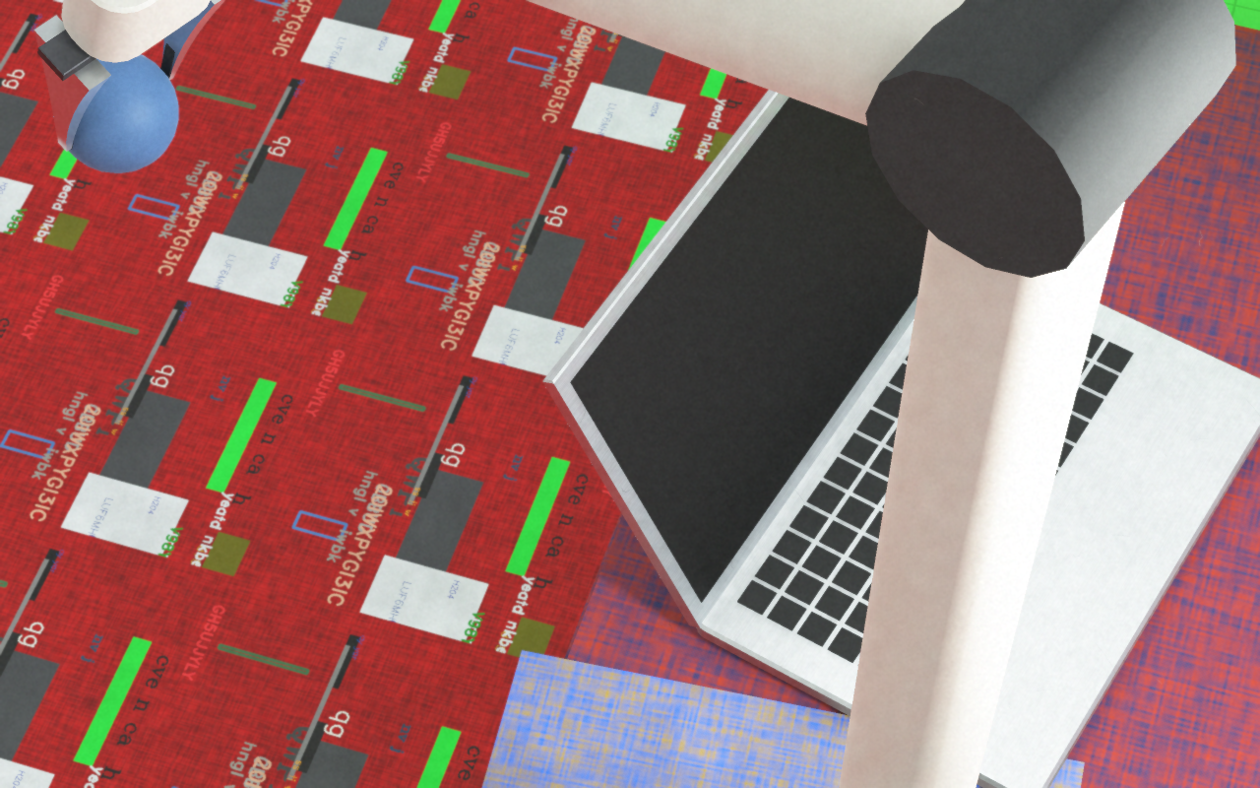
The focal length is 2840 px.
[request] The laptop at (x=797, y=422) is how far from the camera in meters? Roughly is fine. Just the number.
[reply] 1.6
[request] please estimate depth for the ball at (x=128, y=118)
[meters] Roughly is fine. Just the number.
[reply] 1.3
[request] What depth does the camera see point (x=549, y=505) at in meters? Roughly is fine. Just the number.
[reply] 2.5
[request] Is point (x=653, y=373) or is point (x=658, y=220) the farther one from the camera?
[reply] point (x=658, y=220)
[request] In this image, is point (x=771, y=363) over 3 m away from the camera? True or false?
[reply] False
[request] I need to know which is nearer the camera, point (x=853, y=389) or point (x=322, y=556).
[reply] point (x=853, y=389)
